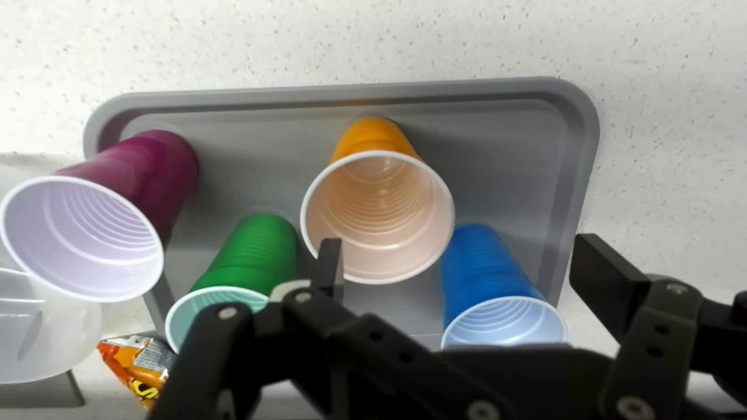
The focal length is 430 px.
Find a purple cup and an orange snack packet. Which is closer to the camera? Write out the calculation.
Purple cup: pixel (89, 216), depth ≈ 30.4 cm
Orange snack packet: pixel (138, 357), depth ≈ 41.9 cm
Comparison: 30.4 < 41.9
Closer: purple cup
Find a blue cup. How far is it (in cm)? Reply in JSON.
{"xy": [499, 312], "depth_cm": 37.5}
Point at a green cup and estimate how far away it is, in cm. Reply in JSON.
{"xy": [252, 266], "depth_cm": 30.9}
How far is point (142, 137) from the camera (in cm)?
32.7
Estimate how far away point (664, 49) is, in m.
0.33
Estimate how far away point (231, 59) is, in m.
0.32
